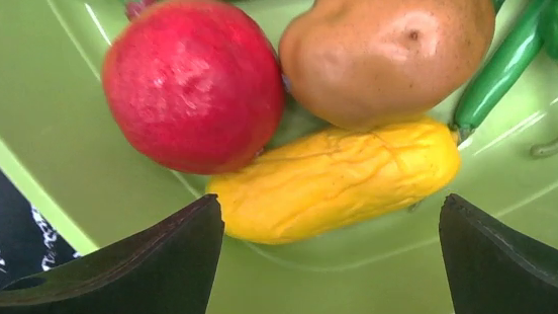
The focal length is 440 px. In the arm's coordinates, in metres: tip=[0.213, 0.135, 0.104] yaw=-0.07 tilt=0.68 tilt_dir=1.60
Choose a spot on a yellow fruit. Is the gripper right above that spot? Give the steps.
Yellow fruit: at (342, 176)
Going straight down, the gripper lands at: (337, 172)
Gap right in the image ~ 0.001 m
Gap up in the image ~ -0.002 m
Image right, in the arm's axes = (cos(yaw), sin(yaw)) = (cos(-0.07), sin(-0.07)) = (0.998, -0.070)
Image up, in the arm's axes = (-sin(yaw), cos(yaw)) = (0.070, 0.998)
Move = gap right * image right + gap up * image up = 0.001 * (0.998, -0.070) + (-0.002) * (0.070, 0.998) = (0.001, -0.002) m
New position = tip + move = (0.213, 0.135) + (0.001, -0.002) = (0.214, 0.133) m
Length of the move = sqrt(0.001**2 + (-0.002)**2) = 0.002 m
Lined up (within 0.02 m)? 0.002 < 0.02, so yes
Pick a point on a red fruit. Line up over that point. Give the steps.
Red fruit: at (193, 88)
Going straight down, the gripper lands at: (337, 172)
Gap right in the image ~ -0.051 m
Gap up in the image ~ 0.038 m
Image right, in the arm's axes = (cos(yaw), sin(yaw)) = (cos(-0.07), sin(-0.07)) = (0.998, -0.070)
Image up, in the arm's axes = (-sin(yaw), cos(yaw)) = (0.070, 0.998)
Move = gap right * image right + gap up * image up = -0.051 * (0.998, -0.070) + 0.038 * (0.070, 0.998) = (-0.048, 0.041) m
New position = tip + move = (0.213, 0.135) + (-0.048, 0.041) = (0.165, 0.176) m
Length of the move = sqrt((-0.048)**2 + 0.041**2) = 0.063 m
Already lined up (within 0.02 m)? 0.063 >= 0.02, so no
